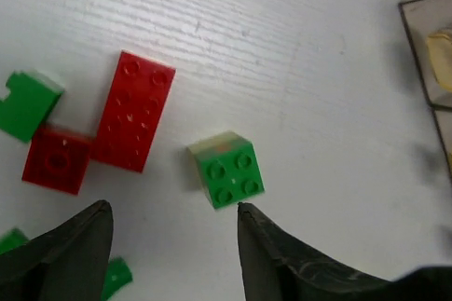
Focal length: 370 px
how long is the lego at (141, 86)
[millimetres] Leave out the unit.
61
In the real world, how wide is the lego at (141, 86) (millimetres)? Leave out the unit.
31
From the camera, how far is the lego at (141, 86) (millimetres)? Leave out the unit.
202
